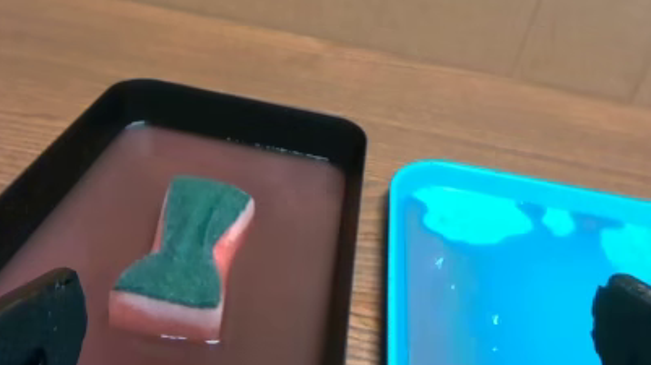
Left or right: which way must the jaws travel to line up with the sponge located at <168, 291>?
left

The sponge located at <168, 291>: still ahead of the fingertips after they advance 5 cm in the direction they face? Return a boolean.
true

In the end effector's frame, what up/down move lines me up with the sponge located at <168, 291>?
down: 11.6 cm

